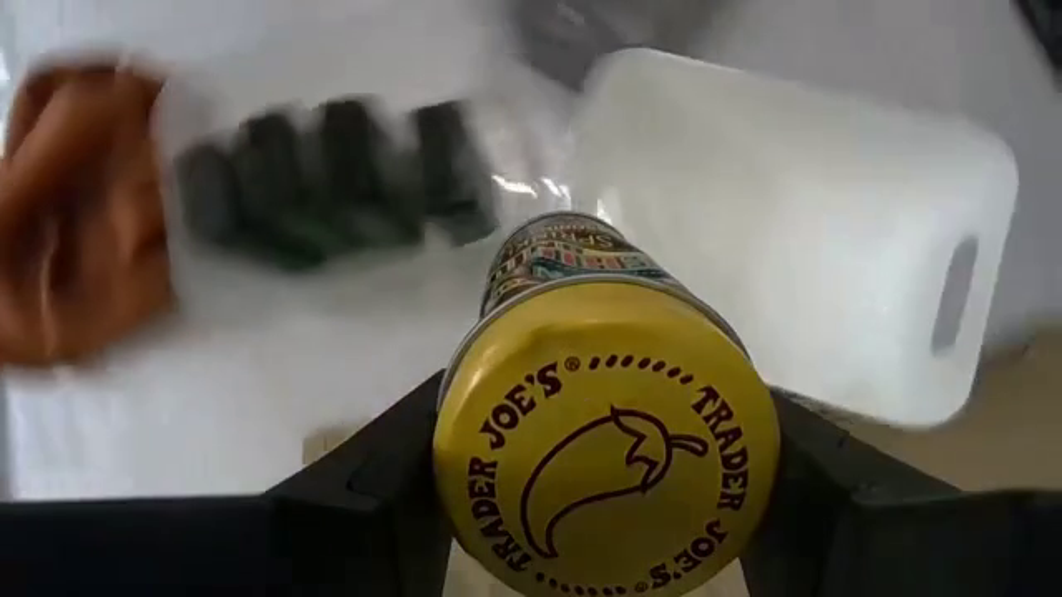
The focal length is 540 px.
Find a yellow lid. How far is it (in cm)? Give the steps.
Position in the image: (606, 430)
Endpoints: (435, 439), (777, 439)
Span in pixels = 777 − 435 = 342 px
Physical span ≈ 4.6 cm
Distance = focal length × physical span ÷ span in pixels = 540 × 4.6 ÷ 342 = 7.3 cm
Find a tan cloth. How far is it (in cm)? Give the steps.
Position in the image: (83, 226)
Endpoints: (86, 67), (86, 355)
Span in pixels = 355 − 67 = 288 px
Physical span ≈ 18.6 cm
Distance = focal length × physical span ÷ span in pixels = 540 × 18.6 ÷ 288 = 34.9 cm
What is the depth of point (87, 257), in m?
0.326
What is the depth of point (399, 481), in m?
0.065
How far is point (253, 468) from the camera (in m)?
0.333
